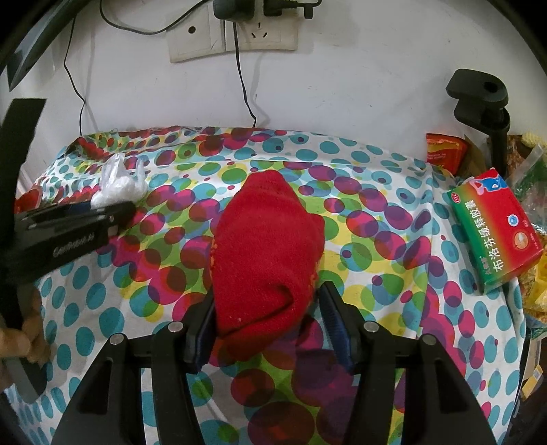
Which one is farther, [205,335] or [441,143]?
[441,143]

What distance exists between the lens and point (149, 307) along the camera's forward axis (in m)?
0.12

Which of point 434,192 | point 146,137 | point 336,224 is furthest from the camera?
point 146,137

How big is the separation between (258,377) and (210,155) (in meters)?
0.23

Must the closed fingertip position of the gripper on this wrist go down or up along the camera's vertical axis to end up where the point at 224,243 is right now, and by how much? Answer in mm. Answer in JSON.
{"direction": "up", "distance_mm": 32}

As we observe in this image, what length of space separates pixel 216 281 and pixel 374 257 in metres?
0.11

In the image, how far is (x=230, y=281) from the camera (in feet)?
0.27

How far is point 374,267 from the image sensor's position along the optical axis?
13.5 cm

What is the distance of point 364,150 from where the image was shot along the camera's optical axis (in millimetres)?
235

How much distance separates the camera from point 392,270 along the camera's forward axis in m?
0.13

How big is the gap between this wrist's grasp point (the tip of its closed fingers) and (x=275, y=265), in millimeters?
56

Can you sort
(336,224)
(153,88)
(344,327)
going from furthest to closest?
(153,88), (336,224), (344,327)

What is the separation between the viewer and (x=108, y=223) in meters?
0.13

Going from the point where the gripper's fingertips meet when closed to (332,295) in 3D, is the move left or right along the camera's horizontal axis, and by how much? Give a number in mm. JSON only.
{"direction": "right", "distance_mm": 27}

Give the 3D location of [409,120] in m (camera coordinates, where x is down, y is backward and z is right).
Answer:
(-0.146, -0.204, 0.178)

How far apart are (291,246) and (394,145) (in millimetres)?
253

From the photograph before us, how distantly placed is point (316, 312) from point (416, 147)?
0.877ft

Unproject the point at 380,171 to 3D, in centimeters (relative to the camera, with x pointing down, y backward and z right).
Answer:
(-6.8, -20.7, 12.0)

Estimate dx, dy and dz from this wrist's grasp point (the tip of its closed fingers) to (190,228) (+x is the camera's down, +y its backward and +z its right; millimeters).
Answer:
(-39, -31, -68)

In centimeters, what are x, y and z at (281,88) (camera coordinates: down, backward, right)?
(-17.8, -21.7, 1.0)

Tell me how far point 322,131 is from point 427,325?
0.25 m

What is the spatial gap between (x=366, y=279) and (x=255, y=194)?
0.09 meters

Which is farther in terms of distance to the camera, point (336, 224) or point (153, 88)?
point (153, 88)

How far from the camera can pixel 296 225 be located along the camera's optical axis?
0.314ft

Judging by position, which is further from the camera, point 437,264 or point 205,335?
point 437,264

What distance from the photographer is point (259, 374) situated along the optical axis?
3.76 inches

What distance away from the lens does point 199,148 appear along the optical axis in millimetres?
231
